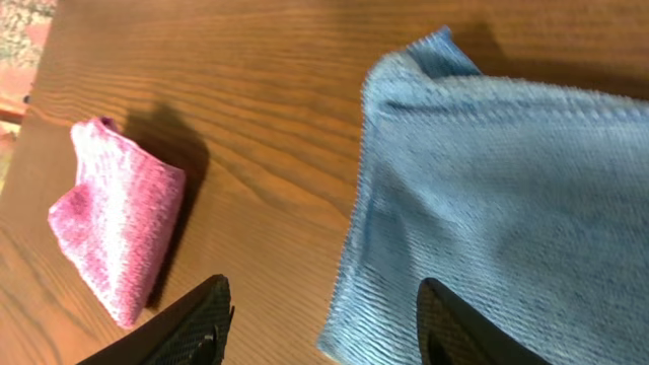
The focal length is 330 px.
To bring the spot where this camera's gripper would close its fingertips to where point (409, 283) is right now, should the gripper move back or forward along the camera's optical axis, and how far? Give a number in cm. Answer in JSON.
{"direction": "forward", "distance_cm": 3.2}

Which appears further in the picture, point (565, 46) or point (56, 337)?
point (56, 337)

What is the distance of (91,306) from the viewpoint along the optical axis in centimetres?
32.8

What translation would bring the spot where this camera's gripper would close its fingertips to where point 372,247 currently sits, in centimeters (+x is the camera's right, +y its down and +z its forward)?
(2.1, -0.8, 3.9)

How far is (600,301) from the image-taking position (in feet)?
0.32

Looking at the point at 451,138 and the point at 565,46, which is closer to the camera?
the point at 451,138

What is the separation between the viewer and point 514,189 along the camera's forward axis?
0.11 m

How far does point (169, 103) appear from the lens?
30.7cm

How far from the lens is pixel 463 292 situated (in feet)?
0.39

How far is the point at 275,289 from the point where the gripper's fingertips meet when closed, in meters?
0.12

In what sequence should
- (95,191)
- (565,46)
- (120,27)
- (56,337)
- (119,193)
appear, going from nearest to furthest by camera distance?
(565,46) → (119,193) → (95,191) → (56,337) → (120,27)

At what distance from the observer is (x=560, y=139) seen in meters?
0.10

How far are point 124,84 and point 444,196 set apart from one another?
37.9cm

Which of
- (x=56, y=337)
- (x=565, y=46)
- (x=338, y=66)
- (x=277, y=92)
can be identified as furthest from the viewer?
(x=56, y=337)

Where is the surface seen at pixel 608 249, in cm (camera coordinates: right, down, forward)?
(8.5, 2.0, 9.7)

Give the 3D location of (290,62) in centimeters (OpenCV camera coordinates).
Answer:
(-2.2, -8.3, 23.0)

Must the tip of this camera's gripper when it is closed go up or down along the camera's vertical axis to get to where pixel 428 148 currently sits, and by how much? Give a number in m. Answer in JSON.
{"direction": "up", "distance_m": 0.047}

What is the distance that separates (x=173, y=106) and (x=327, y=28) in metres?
0.17

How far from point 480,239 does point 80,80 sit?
522mm

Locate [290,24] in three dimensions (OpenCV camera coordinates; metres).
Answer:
(-0.022, -0.112, 0.235)

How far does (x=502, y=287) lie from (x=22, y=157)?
0.69 m

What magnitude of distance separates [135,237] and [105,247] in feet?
0.17

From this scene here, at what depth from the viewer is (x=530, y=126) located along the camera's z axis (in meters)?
0.10

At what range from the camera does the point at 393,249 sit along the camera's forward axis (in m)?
0.13

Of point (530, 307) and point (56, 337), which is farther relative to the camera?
point (56, 337)

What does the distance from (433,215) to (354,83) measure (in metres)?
0.10

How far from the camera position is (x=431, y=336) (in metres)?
0.08
